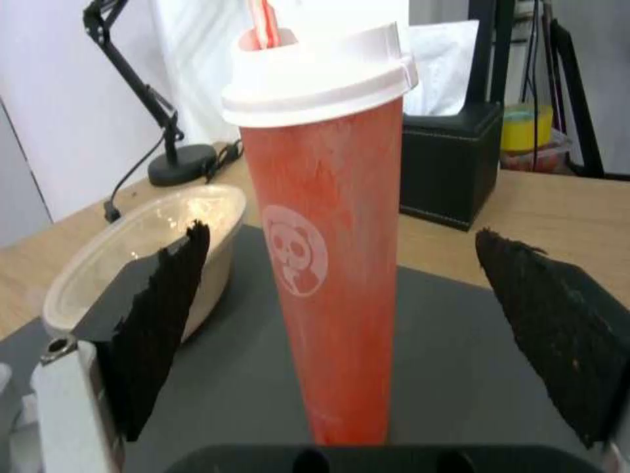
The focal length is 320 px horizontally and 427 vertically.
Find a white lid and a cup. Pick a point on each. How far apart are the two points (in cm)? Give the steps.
White lid: pixel (296, 83), depth ≈ 11.8 cm
Cup: pixel (322, 133), depth ≈ 12.0 cm
Offset in the image plane ≈ 1.7 cm
Depth offset = 12.0 - 11.8 = 0.2 cm
Straight-line distance = sqrt(offset in the image plane^2 + depth offset^2) = sqrt(1.7^2 + 0.2^2) = 1.7 cm
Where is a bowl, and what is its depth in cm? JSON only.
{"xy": [156, 224], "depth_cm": 37.1}
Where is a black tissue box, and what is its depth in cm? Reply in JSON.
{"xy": [449, 165], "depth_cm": 38.1}
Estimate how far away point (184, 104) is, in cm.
91.3
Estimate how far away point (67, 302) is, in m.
0.261
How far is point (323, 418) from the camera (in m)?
0.189
